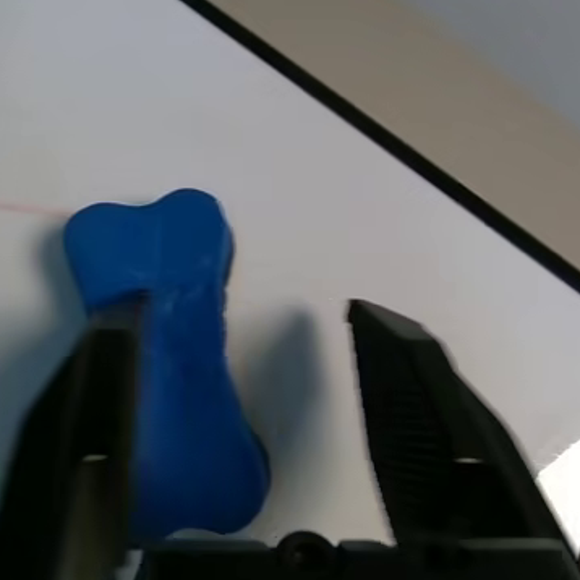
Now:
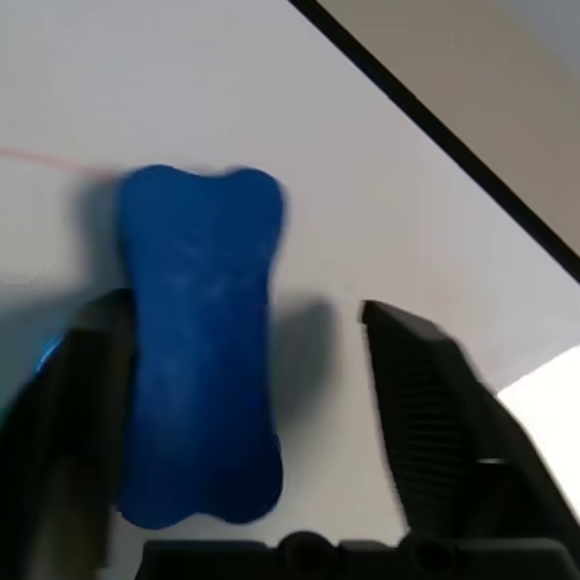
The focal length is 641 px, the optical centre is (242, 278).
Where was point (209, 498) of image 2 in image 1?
[197, 523]
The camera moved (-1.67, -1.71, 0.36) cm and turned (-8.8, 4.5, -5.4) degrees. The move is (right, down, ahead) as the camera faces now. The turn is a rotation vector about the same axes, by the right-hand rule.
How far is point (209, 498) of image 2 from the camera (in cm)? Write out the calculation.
In image 1: (197, 523)
Lens distortion: small
Without the rotation = (197, 523) rotated by (8.8, -4.5, 5.4) degrees = (132, 410)
Disparity in y = 410 − 498 = -88 px
Pixels from centre = 410 − 278 = 132 px
Depth = (focal length × move down − pixels from centre × move ahead) ÷ disparity = (641 × (-1.71) − 132 × 0.36) ÷ (-88) = (-1096.11 − 47.52) ÷ (-88) = -1143.63 ÷ (-88) = 13.0 cm
